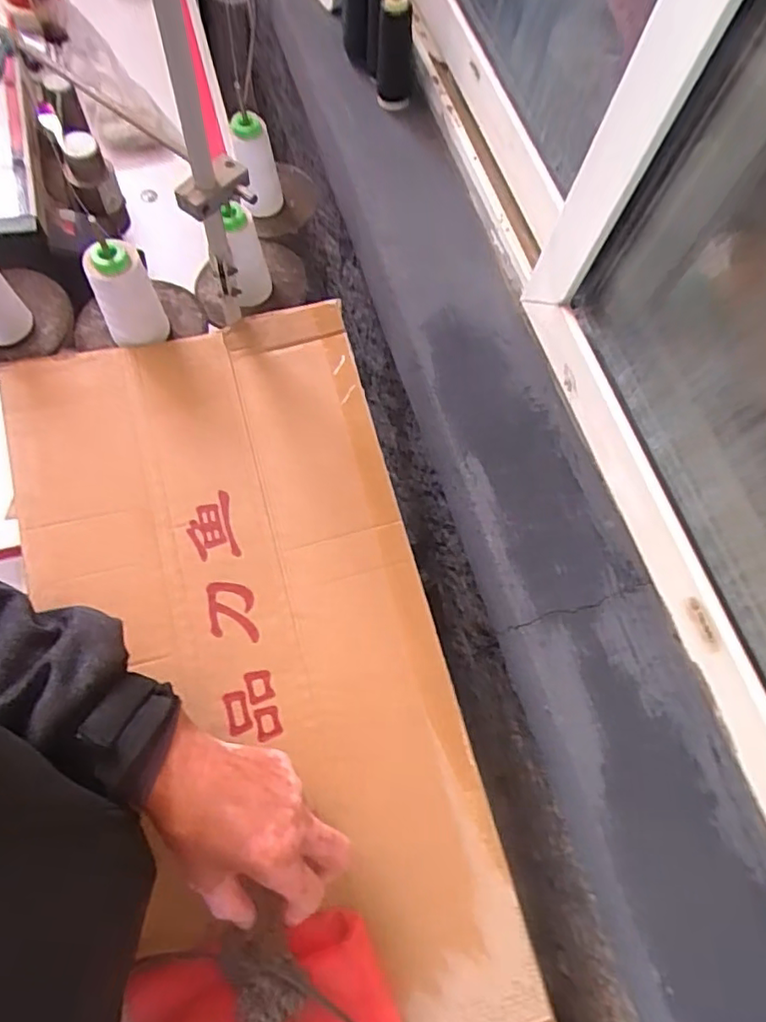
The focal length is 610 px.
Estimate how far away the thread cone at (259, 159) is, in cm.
69.0
